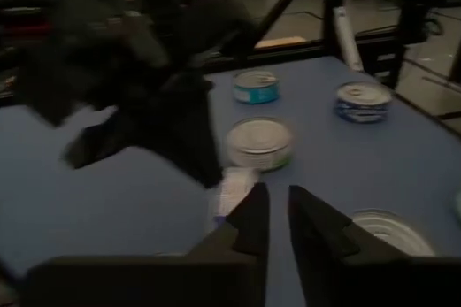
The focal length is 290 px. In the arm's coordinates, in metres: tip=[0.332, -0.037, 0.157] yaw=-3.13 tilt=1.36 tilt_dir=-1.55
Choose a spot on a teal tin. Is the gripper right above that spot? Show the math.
Teal tin: at (257, 90)
Where the gripper would land: below the image
Error right in the image ≈ -0.014 m
Error up in the image ≈ 0.392 m
Image right, in the arm's axes = (cos(yaw), sin(yaw)) = (cos(-3.13), sin(-3.13)) = (-1.000, -0.012)
Image up, in the arm's axes = (-sin(yaw), cos(yaw)) = (0.012, -1.000)
Move = error right × image right + error up × image up = -0.014 × (-1.000, -0.012) + 0.392 × (0.012, -1.000) = (0.019, -0.392) m
Goal = tip + move = (0.332, -0.037) + (0.019, -0.392) = (0.351, -0.429) m
Distance to move = √(0.019² + (-0.392)²) = 0.392 m
Lined up (within 0.02 m)? 0.392 ≥ 0.02, so no
